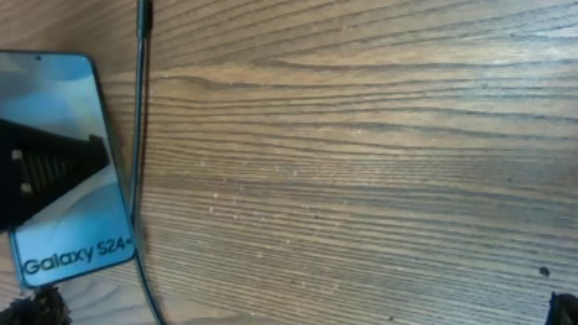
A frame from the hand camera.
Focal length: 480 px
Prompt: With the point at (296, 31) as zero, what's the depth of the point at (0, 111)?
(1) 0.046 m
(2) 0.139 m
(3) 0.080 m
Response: 1

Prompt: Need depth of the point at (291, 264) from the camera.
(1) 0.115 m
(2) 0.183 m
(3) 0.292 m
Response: 3

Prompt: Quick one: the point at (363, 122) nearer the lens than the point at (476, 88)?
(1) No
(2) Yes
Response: 1

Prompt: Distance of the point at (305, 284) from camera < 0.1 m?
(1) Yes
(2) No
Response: 2

